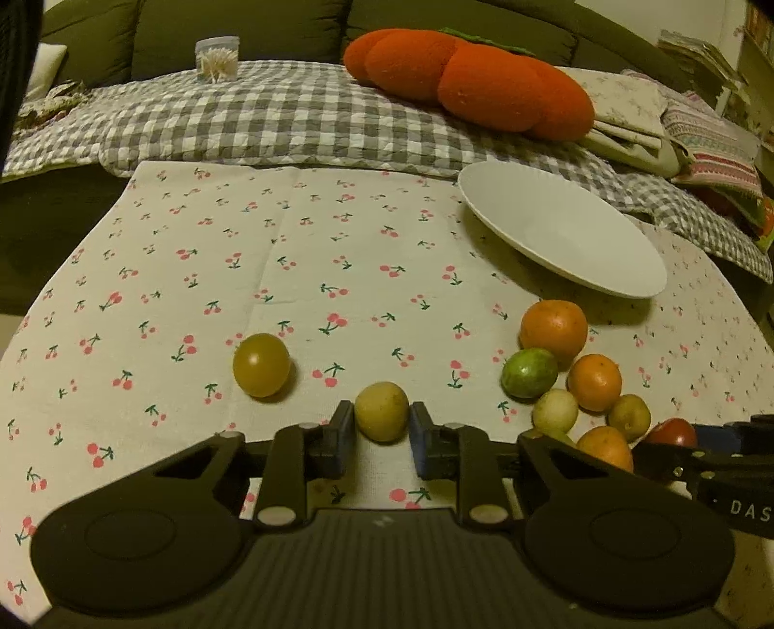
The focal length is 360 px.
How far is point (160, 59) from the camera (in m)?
0.589
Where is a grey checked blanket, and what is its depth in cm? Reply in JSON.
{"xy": [286, 112], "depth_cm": 33.0}
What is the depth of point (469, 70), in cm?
31.0
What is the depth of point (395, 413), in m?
0.145
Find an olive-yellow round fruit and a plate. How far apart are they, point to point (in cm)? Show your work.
Olive-yellow round fruit: at (382, 402), depth ≈ 14.5 cm
Plate: at (544, 215), depth ≈ 33.2 cm
Gap across the image ≈ 22.0 cm
Depth gap = 33.2 − 14.5 = 18.7 cm
Distance = √(gap across the image² + depth gap²) = √(22.0² + 18.7²) = 28.9 cm
